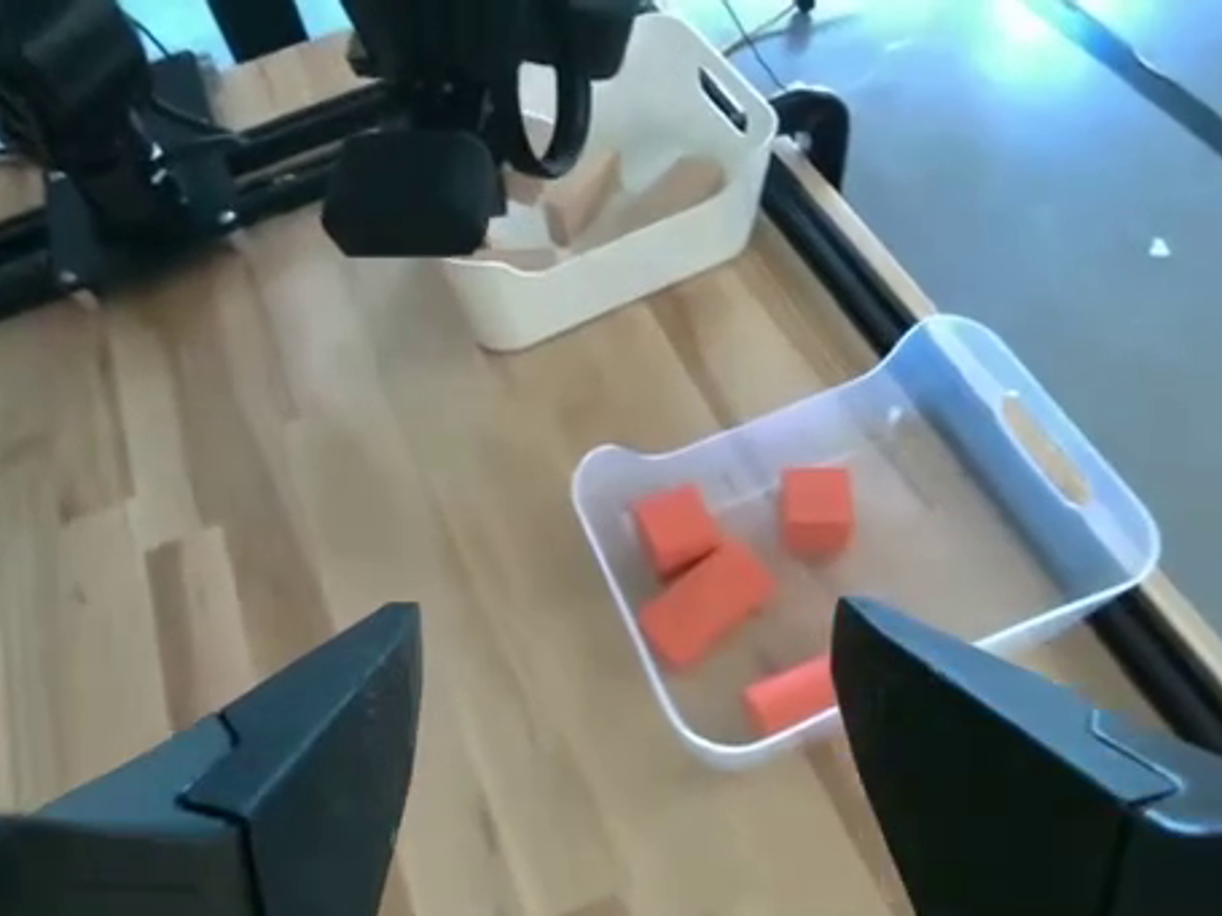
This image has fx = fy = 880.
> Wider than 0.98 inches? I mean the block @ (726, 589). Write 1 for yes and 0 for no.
1
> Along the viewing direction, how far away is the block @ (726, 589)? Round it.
I'd estimate 16 inches.
